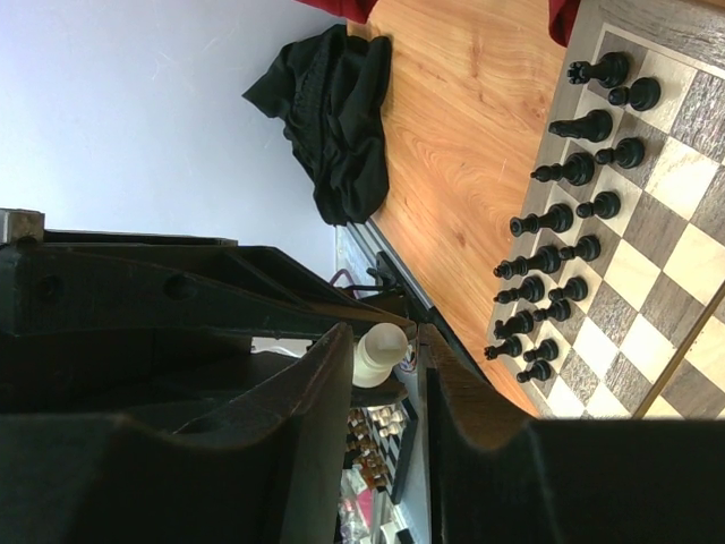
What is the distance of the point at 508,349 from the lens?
0.38 m

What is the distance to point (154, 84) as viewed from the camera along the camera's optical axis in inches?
26.17

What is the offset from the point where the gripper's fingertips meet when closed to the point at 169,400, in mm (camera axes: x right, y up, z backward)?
(-68, -22, -11)

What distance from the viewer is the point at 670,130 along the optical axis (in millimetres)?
217

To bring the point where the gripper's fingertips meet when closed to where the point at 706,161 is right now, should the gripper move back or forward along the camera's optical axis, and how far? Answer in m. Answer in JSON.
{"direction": "forward", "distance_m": 0.054}

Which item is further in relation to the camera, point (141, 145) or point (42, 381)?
point (141, 145)

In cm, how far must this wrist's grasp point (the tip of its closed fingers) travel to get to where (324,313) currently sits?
2.8

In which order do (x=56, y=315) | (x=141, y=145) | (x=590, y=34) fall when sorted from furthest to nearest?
(x=141, y=145) > (x=590, y=34) > (x=56, y=315)

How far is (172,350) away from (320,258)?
2.482 ft

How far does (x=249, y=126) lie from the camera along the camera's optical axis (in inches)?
29.21

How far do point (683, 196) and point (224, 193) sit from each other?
0.69 m

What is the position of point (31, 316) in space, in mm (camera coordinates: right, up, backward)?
(-87, -12, -136)

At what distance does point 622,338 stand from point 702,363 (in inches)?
1.99

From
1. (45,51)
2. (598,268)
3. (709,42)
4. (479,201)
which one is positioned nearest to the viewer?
(709,42)

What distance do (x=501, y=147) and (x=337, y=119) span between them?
0.28 meters

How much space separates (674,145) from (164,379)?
24.0 centimetres

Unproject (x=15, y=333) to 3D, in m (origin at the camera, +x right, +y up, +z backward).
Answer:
(-0.090, -0.016, -0.135)

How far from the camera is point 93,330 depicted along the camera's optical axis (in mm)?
160

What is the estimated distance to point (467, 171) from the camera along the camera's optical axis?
1.470 ft

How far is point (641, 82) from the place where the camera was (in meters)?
0.22

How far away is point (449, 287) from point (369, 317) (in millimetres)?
373

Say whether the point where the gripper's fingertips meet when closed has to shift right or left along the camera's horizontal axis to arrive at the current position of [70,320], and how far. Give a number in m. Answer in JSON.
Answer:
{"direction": "left", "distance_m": 0.088}

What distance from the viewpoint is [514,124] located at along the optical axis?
368 millimetres

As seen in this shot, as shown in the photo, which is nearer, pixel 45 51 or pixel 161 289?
pixel 161 289

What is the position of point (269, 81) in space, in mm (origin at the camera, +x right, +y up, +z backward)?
(-129, 268, -694)

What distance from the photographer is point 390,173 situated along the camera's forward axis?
62.5 centimetres
